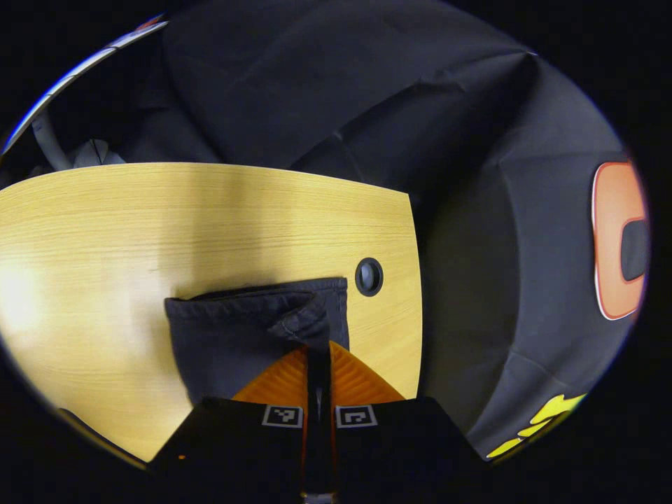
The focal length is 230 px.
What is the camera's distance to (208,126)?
1.647 ft

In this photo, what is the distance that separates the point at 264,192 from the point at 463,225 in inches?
12.01

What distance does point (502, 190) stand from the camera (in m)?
0.26

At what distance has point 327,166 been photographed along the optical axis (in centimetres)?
55.9

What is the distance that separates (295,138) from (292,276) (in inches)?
18.65

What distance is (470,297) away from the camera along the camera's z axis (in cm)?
31.9

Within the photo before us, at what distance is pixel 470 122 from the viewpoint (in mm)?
289

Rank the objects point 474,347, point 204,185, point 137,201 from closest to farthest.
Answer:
point 137,201 < point 204,185 < point 474,347

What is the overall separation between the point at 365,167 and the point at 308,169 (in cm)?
17.0

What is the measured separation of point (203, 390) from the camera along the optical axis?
13.8 centimetres

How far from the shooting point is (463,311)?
33.0 centimetres

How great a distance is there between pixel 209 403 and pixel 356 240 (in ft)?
0.87

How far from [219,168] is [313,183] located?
0.12m

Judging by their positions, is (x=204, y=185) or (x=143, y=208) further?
(x=204, y=185)

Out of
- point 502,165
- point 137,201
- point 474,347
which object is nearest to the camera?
point 137,201

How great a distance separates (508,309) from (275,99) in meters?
0.68

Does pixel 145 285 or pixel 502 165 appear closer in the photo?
pixel 145 285

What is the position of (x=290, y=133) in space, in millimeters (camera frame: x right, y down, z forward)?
(-115, -355, 504)

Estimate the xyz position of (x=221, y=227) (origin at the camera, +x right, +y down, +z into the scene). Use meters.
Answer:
(-0.105, -0.026, 0.186)

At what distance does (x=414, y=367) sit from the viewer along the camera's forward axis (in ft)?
1.24

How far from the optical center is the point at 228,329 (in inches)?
6.49

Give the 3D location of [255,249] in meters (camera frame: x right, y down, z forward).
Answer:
(-0.078, -0.003, 0.206)

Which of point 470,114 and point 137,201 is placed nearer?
point 137,201
